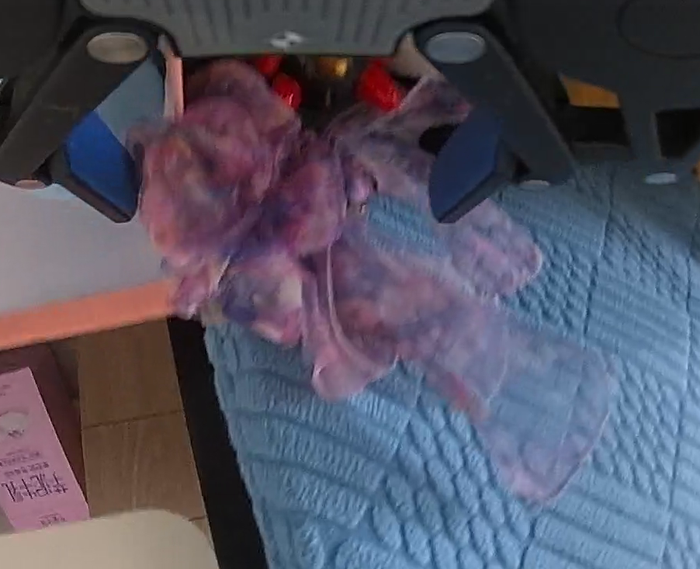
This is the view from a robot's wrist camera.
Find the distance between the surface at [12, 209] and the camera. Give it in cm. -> ~22.9 centimetres
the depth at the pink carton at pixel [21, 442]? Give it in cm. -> ~73.5 centimetres
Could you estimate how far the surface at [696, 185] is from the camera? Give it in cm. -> ~35.1 centimetres
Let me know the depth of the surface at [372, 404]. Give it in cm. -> ~18.1 centimetres
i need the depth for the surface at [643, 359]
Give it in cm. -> ~23.9 centimetres
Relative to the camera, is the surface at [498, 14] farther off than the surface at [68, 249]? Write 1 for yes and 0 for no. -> 0
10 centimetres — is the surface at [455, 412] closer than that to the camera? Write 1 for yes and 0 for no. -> 0
